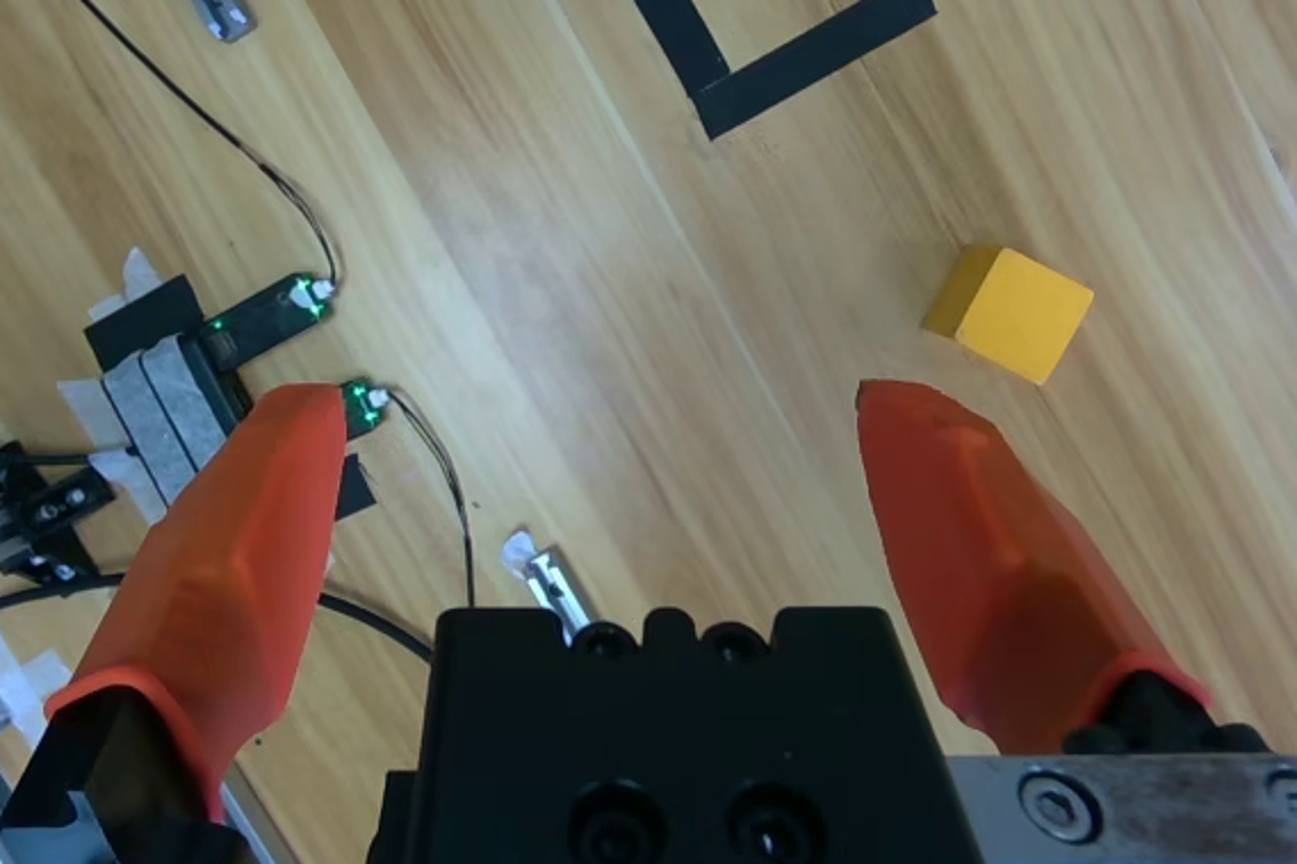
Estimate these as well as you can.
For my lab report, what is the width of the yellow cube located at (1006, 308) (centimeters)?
5.0 centimeters
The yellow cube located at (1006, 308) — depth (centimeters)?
32.9 centimeters
